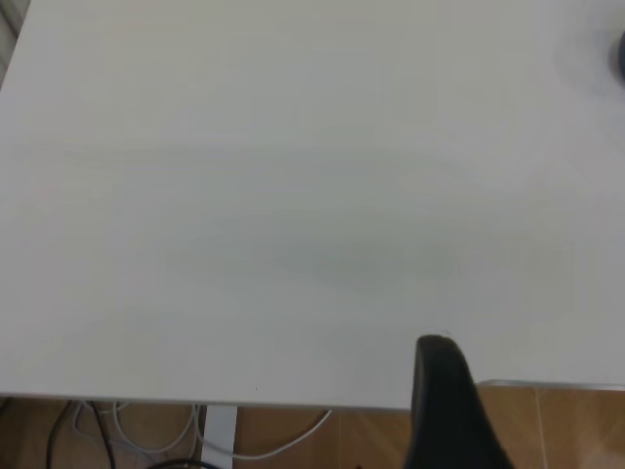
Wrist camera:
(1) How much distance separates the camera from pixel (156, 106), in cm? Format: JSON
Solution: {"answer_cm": 57.7}
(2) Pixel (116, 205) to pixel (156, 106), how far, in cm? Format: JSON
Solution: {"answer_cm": 11.1}
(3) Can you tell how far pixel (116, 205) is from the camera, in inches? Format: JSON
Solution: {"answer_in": 20.9}
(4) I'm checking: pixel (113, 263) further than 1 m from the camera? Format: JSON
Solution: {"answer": false}
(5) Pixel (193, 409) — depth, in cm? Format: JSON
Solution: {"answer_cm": 119.3}
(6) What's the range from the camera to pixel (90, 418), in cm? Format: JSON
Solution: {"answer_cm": 120.0}
